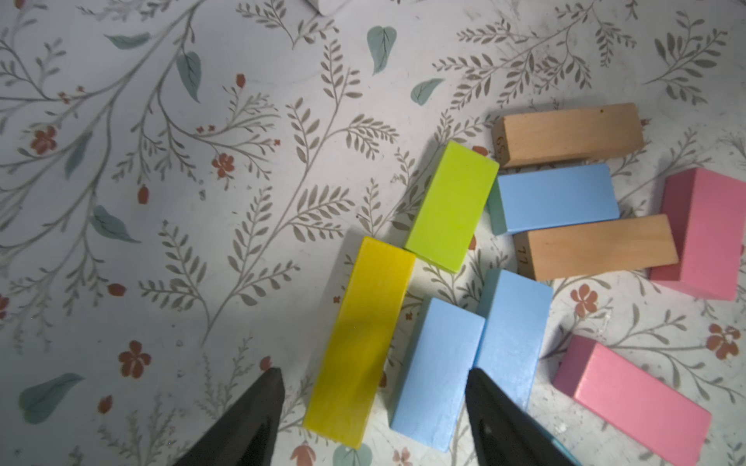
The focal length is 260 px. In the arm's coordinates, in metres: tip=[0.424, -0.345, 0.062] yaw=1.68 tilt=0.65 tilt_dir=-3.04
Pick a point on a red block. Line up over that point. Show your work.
Red block: pixel (604, 382)
Going straight down, the gripper lands at: (372, 355)
Error right in the image ≈ 0.112 m
Error up in the image ≈ -0.012 m
Image right, in the arm's axes = (cos(yaw), sin(yaw)) = (cos(1.68), sin(1.68)) = (-0.109, 0.994)
Image up, in the arm's axes = (-sin(yaw), cos(yaw)) = (-0.994, -0.109)
Move = error right * image right + error up * image up = 0.112 * (-0.109, 0.994) + (-0.012) * (-0.994, -0.109) = (0.000, 0.113) m
Goal = tip + move = (0.424, -0.345) + (0.000, 0.113) = (0.424, -0.232) m
Length of the move = sqrt(0.000^2 + 0.113^2) = 0.113 m
Lined up already (within 0.02 m)? 0.113 >= 0.02, so no
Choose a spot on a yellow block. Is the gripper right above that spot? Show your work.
Yellow block: pixel (345, 387)
Going straight down, the gripper lands at: (372, 355)
Error right in the image ≈ -0.013 m
Error up in the image ≈ -0.014 m
Image right, in the arm's axes = (cos(yaw), sin(yaw)) = (cos(1.68), sin(1.68)) = (-0.109, 0.994)
Image up, in the arm's axes = (-sin(yaw), cos(yaw)) = (-0.994, -0.109)
Move = error right * image right + error up * image up = -0.013 * (-0.109, 0.994) + (-0.014) * (-0.994, -0.109) = (0.015, -0.011) m
Goal = tip + move = (0.424, -0.345) + (0.015, -0.011) = (0.439, -0.356) m
Length of the move = sqrt(0.015^2 + (-0.011)^2) = 0.019 m
Lined up (within 0.02 m)? 0.019 < 0.02, so yes
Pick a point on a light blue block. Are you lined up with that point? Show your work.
Light blue block: pixel (516, 299)
Going straight down, the gripper lands at: (372, 355)
Error right in the image ≈ 0.073 m
Error up in the image ≈ 0.024 m
Image right, in the arm's axes = (cos(yaw), sin(yaw)) = (cos(1.68), sin(1.68)) = (-0.109, 0.994)
Image up, in the arm's axes = (-sin(yaw), cos(yaw)) = (-0.994, -0.109)
Move = error right * image right + error up * image up = 0.073 * (-0.109, 0.994) + 0.024 * (-0.994, -0.109) = (-0.032, 0.070) m
Goal = tip + move = (0.424, -0.345) + (-0.032, 0.070) = (0.392, -0.275) m
Length of the move = sqrt((-0.032)^2 + 0.070^2) = 0.077 m
Lined up (within 0.02 m)? 0.077 >= 0.02, so no
